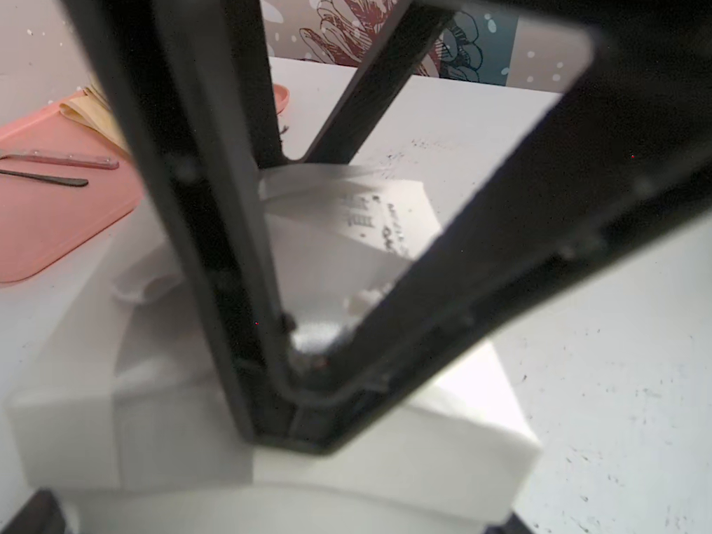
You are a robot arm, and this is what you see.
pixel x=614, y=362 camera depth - 0.320 metres.
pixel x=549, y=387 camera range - 0.304 metres.
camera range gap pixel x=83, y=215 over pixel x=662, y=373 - 0.080 metres.
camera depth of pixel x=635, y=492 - 0.267 metres.
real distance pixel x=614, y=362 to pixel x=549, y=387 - 0.045 metres.
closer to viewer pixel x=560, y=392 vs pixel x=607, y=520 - Pixel x=607, y=520.
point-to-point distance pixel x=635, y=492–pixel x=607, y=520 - 0.021 metres.
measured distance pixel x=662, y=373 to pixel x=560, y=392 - 0.061 metres.
